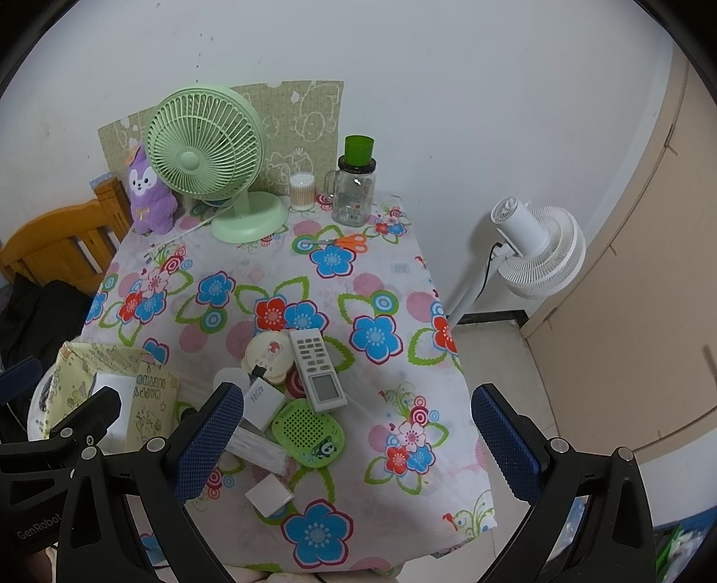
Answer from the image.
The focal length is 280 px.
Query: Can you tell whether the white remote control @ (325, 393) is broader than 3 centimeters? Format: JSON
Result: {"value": true}
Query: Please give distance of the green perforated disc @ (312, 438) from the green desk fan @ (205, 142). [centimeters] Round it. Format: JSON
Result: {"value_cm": 43}
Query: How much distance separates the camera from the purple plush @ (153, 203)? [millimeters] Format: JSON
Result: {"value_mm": 456}
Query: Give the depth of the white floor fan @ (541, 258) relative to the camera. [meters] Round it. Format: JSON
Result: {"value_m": 0.59}
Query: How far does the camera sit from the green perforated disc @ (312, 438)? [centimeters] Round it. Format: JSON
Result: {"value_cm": 32}
